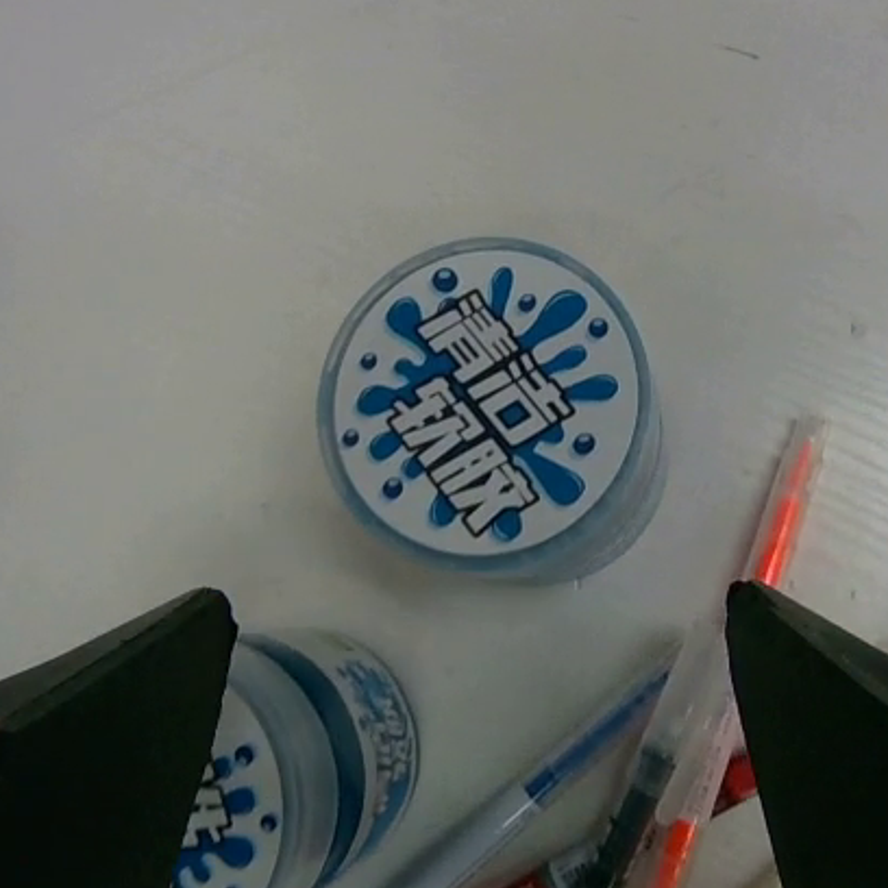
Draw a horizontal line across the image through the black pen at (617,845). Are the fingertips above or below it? In the image, the fingertips are above the black pen at (617,845).
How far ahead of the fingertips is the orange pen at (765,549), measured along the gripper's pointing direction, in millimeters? Along the tool axis, the orange pen at (765,549) sits beyond the tool tip by 39mm.
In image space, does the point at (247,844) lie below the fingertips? Yep.
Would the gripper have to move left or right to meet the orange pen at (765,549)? The lateral correction needed for the orange pen at (765,549) is to the right.
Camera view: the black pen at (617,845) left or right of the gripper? The black pen at (617,845) lies to the gripper's right.
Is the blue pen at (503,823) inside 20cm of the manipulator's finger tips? Yep
